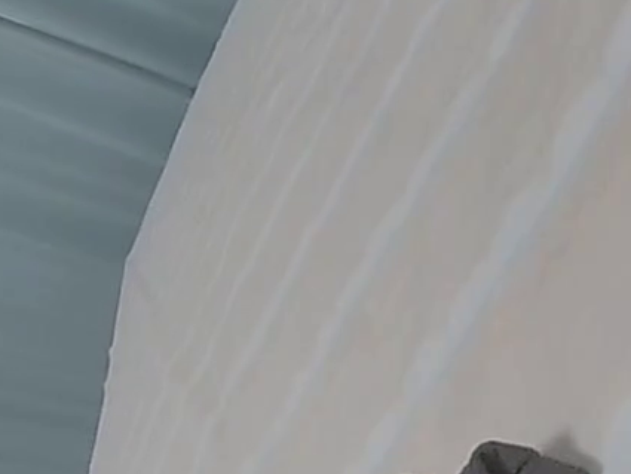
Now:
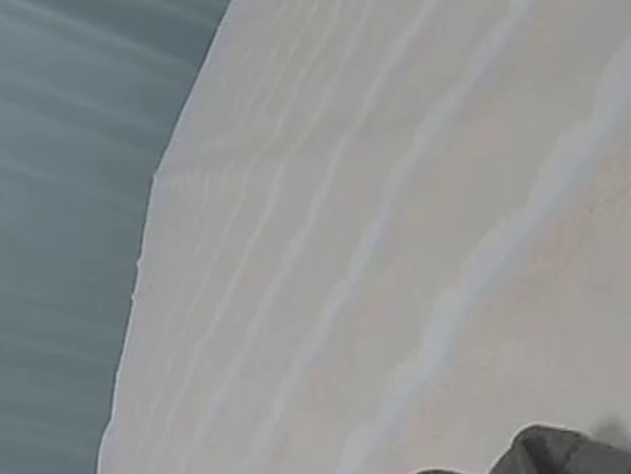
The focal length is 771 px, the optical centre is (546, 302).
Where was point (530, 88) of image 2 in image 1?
out of view
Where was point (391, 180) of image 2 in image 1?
out of view
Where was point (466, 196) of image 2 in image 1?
out of view
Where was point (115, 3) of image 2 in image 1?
[87, 89]
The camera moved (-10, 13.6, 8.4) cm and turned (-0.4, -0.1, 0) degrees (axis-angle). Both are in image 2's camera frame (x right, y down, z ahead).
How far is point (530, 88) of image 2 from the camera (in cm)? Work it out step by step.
In image 1: out of view, so can't triangulate
Estimated depth ≈ 21.1 cm
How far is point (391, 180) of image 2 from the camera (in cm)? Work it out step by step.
In image 1: out of view, so can't triangulate
Estimated depth ≈ 27.7 cm
